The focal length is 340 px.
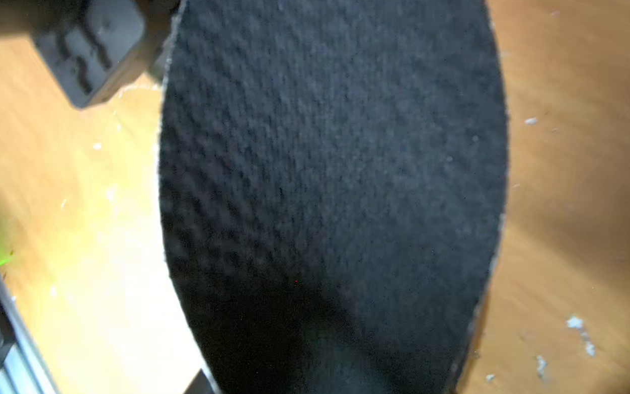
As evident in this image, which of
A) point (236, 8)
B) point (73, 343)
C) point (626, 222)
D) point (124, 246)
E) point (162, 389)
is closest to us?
point (236, 8)

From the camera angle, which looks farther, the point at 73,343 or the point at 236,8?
the point at 73,343

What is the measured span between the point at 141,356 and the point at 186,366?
0.048 m

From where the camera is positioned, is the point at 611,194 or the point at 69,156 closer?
the point at 611,194

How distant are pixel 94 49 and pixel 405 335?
0.149 metres

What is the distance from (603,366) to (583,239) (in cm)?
5.1

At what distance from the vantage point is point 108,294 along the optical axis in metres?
0.295

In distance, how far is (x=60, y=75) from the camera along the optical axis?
139 mm

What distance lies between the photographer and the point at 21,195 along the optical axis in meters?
0.359

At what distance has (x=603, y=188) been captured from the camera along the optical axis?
0.160 metres

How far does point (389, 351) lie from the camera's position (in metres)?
0.065

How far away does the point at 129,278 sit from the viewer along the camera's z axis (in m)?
0.285

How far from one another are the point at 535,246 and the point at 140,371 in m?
0.285

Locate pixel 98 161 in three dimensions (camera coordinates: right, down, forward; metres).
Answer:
(-0.201, -0.032, 0.307)

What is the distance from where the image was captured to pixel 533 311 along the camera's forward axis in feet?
0.558

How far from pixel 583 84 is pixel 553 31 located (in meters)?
0.029

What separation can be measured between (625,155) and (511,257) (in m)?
0.066

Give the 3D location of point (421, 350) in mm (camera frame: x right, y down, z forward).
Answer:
(19, 26, 66)

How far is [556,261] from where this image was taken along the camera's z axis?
167mm

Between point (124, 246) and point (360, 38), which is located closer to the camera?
point (360, 38)

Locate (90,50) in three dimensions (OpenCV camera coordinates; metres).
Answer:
(-0.093, -0.057, 0.131)

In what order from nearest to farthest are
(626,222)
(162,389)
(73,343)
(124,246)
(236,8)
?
(236,8) < (626,222) < (162,389) < (124,246) < (73,343)

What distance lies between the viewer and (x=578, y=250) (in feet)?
0.536
